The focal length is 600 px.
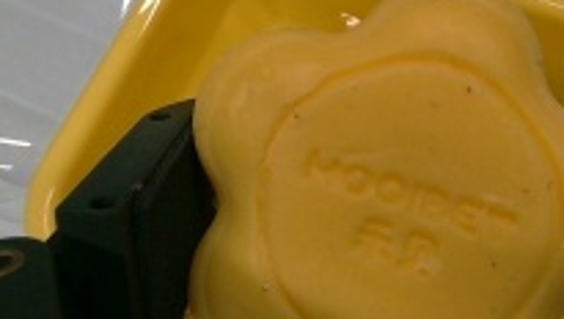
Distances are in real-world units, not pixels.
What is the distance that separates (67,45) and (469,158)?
13.3cm

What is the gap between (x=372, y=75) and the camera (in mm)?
69

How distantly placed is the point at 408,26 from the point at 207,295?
4.1 cm

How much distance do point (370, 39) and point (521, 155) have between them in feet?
0.075

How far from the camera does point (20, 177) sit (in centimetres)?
15.9

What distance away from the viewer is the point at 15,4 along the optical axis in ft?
0.574

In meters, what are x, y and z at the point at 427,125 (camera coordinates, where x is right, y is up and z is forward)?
(0.017, 0.004, 0.068)

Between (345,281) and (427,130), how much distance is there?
0.066 ft

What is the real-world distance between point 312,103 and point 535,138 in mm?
26

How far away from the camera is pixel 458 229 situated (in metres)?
0.067

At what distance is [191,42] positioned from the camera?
0.451ft

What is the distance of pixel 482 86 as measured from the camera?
0.066 m

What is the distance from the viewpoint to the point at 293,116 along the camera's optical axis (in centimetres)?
7.2

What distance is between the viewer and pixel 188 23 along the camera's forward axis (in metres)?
0.134

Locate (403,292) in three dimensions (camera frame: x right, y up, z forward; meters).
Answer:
(0.014, -0.015, 0.069)

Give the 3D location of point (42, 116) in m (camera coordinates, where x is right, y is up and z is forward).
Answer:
(-0.061, 0.011, 0.163)

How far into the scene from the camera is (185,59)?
0.138m

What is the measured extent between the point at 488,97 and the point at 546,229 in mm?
16
